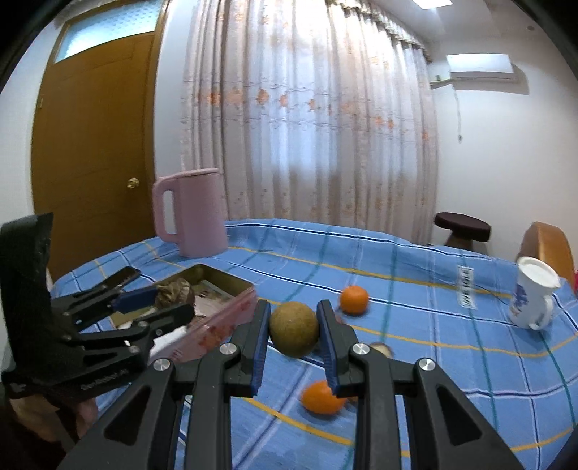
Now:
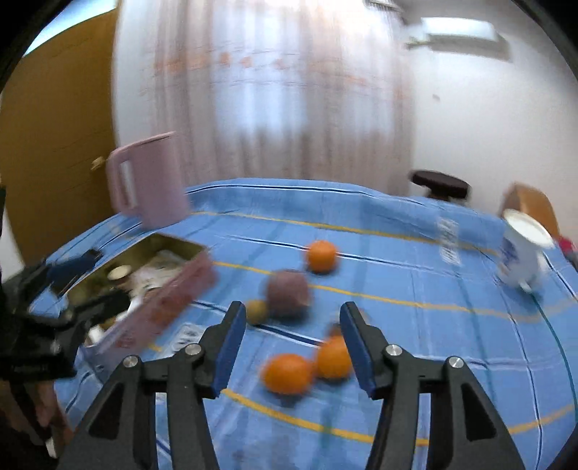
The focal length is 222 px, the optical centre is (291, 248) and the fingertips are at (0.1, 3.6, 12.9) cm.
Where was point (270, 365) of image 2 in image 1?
[308, 389]
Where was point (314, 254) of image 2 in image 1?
[347, 297]
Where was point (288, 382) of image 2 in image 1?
[324, 402]
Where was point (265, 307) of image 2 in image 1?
[300, 338]
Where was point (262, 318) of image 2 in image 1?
[299, 347]
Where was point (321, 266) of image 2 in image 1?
[353, 309]
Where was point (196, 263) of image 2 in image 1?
[243, 298]
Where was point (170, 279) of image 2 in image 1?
[219, 310]
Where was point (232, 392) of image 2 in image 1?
[273, 410]
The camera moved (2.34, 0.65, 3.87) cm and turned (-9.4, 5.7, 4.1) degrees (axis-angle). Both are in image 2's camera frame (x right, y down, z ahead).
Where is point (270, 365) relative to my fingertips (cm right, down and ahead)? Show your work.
Same point in image 1: (308, 389)
Lens distortion: too large to triangulate
Estimated depth ≈ 15.3 cm
Right of the camera ≈ -1.6 cm
Down from the camera ≈ 8.9 cm
Offset = (right, down, depth) - fingertips = (-1.6, 8.9, 15.3) - (0.1, 3.6, 12.9) = (-1.7, 5.3, 2.4) cm
Between the fingers? no
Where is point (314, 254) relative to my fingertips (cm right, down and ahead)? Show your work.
Same point in image 1: (347, 297)
Lens distortion: too large to triangulate
Estimated depth ≈ 28.5 cm
Right of the camera = (x - centre x) · depth / focal length = (314 - 291) · 28.5 / 222 = 3.0 cm
Down from the camera = (y - centre y) · depth / focal length = (254 - 248) · 28.5 / 222 = 0.8 cm
Offset = (right, down, depth) - fingertips = (3.0, 0.8, 28.5) - (0.1, 3.6, 12.9) = (2.9, -2.8, 15.6) cm
Between the fingers? no
